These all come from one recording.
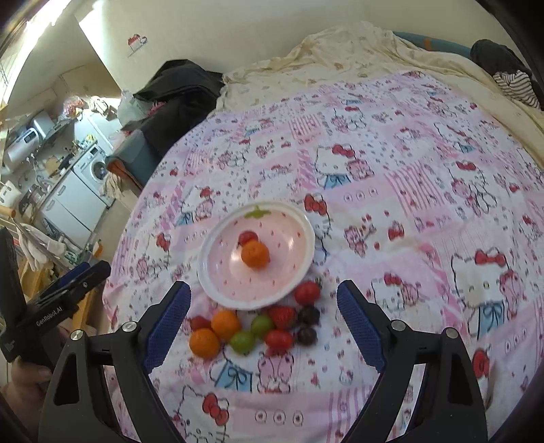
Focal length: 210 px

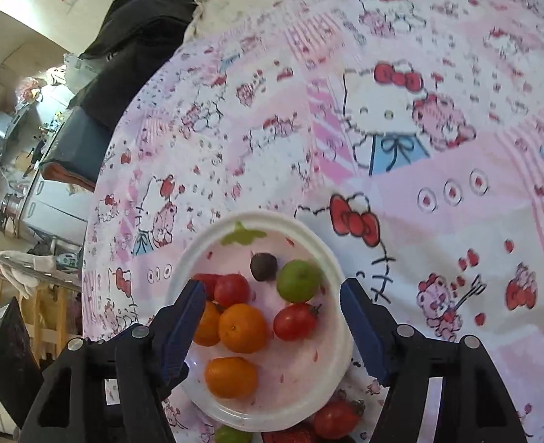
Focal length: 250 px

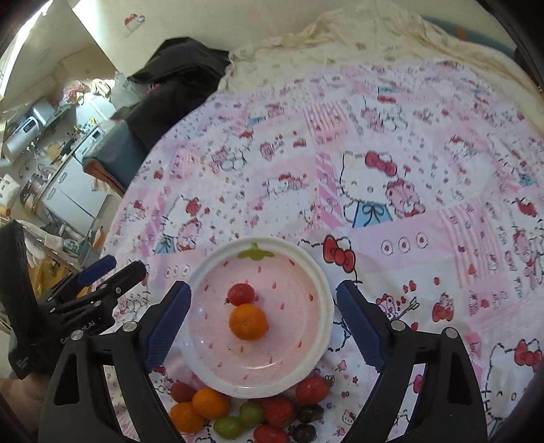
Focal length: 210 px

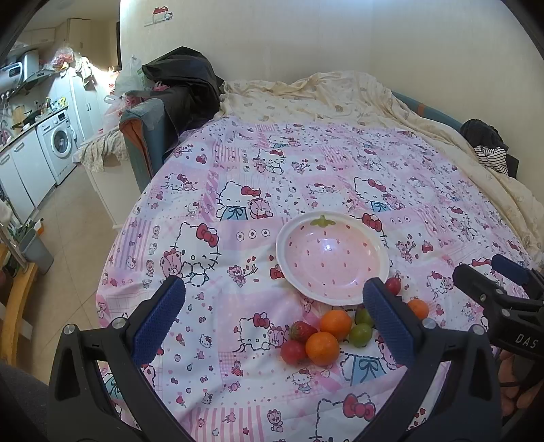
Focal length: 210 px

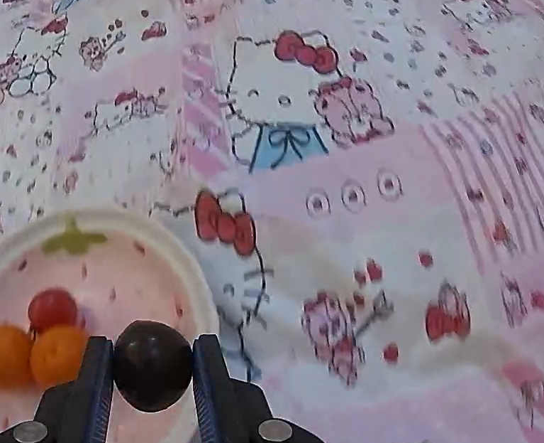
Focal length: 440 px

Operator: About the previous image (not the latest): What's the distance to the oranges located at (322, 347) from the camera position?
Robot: I'd estimate 0.201 meters.
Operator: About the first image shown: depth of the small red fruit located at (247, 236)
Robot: Its depth is about 0.342 meters.
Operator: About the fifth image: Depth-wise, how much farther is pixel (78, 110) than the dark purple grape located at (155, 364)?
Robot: Looks like 0.234 meters.
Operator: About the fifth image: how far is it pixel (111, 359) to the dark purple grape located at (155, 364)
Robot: Just about 0.012 meters.
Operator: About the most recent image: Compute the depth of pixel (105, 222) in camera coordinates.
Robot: Around 0.271 meters.
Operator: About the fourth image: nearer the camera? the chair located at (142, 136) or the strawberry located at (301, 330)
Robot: That would be the strawberry.
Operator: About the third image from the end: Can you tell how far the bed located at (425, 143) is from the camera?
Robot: Its depth is about 0.243 meters.
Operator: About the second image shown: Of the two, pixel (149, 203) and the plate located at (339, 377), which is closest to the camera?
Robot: The closer one is the plate located at (339, 377).
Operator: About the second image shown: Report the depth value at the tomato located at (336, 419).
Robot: About 0.120 meters.
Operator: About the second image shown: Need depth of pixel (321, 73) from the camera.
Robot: Roughly 0.250 meters.
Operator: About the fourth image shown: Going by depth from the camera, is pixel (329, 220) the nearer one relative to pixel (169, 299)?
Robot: no
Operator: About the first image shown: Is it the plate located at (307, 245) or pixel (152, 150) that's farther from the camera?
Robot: That would be pixel (152, 150).
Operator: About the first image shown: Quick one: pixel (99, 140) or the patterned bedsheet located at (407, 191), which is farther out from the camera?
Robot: That would be pixel (99, 140).
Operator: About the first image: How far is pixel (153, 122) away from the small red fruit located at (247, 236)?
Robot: About 0.677 meters, straight-line.
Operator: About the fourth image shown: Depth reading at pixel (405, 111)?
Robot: The depth is 0.998 meters.
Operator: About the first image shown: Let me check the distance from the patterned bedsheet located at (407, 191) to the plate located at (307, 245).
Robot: 0.189 meters or so.
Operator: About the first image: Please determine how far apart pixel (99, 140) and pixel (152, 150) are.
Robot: Close to 2.606 meters.
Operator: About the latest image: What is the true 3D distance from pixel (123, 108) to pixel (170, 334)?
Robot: 0.268 meters or so.
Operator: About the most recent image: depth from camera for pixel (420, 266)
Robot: I'd estimate 0.229 meters.
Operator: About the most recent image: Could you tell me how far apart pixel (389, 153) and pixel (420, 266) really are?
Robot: Looks like 0.073 meters.
